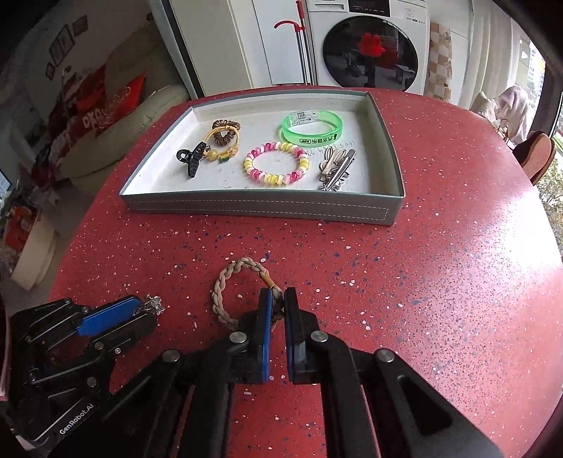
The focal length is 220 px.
Operator: What's the depth of the spot at [432, 375] in this frame? Tell me briefly.
Robot: Approximately 10.0 cm.
Operator: What's the camera depth reading for the spot at [323, 351]? Answer in a sentence.
Robot: The camera is 7.3 cm from the spot at [323, 351].
Operator: Where along the depth axis is the spot at [117, 361], counting from the camera? Answer in a sentence.
Robot: The spot at [117, 361] sits about 14.1 cm away.
Operator: what depth is the spot at [268, 255] at
Answer in a sentence.
Robot: It's roughly 17.3 cm from the lens.
Operator: Of the two, the spot at [404, 277] and the spot at [423, 207], which is closest to the camera? Answer in a sentence.
Robot: That would be the spot at [404, 277].
